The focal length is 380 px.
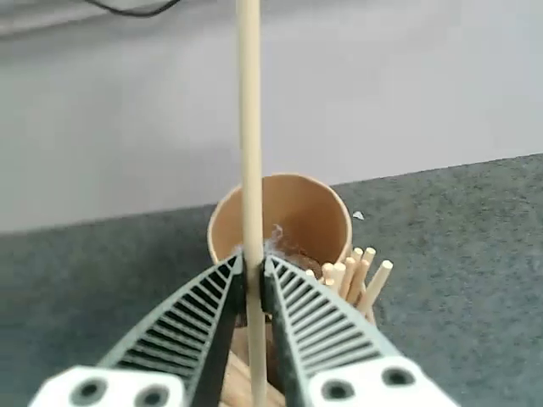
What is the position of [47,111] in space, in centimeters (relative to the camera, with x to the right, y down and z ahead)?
(-19.9, -8.3, 34.4)

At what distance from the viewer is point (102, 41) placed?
0.30m

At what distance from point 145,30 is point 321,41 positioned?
139 millimetres

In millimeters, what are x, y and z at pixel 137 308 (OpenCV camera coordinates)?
(-131, 102, 377)

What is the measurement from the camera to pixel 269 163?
412 millimetres

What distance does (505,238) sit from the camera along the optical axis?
1.207 ft

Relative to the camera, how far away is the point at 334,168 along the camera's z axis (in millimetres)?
424

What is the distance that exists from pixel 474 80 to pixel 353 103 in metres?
0.11

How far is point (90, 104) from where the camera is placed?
34.2cm

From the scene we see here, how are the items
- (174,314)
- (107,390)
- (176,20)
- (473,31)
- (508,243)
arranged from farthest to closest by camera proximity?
(508,243)
(473,31)
(176,20)
(174,314)
(107,390)

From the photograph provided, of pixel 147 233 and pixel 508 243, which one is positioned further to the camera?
pixel 147 233

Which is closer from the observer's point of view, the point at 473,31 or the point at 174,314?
the point at 174,314

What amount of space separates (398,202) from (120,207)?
1.031ft

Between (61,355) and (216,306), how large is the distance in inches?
12.93

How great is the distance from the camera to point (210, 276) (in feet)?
0.38

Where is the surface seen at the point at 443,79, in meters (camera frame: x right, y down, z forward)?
(0.157, -0.113, 0.349)

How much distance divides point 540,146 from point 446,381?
0.28 metres

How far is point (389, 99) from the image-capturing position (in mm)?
362

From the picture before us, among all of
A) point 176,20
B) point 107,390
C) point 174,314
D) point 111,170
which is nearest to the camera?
point 107,390

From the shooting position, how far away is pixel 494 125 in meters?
0.40

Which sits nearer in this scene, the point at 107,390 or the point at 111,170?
the point at 107,390

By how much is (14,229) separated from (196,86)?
0.30 meters

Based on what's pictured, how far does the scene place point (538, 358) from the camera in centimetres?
29.9
